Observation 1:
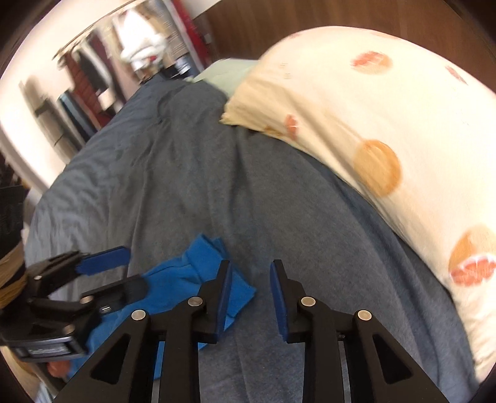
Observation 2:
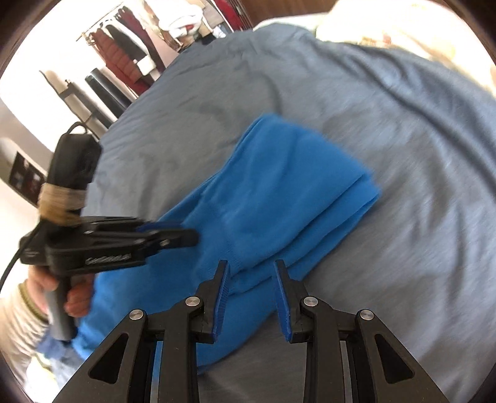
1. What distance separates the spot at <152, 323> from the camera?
About 61 mm.
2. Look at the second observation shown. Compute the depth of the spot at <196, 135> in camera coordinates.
About 288 mm.
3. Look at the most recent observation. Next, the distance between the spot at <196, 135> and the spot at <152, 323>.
About 290 mm.
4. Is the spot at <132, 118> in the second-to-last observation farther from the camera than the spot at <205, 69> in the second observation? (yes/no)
Yes.
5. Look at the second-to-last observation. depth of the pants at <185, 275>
About 203 mm.
